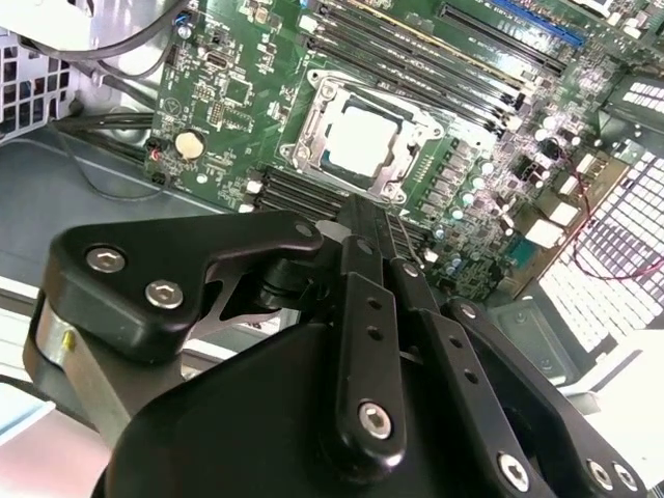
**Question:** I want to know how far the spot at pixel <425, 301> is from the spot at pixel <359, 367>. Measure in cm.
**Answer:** Around 4.7 cm, point to point.

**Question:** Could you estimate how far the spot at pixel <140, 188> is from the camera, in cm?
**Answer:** Estimated at 30.7 cm.

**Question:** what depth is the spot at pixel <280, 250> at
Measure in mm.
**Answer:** Approximately 106 mm.

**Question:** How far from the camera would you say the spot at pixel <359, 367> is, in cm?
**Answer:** Somewhere near 7.3 cm.

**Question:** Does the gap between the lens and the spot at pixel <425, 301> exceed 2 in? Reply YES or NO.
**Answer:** YES

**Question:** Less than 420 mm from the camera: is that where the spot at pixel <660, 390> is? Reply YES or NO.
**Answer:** YES

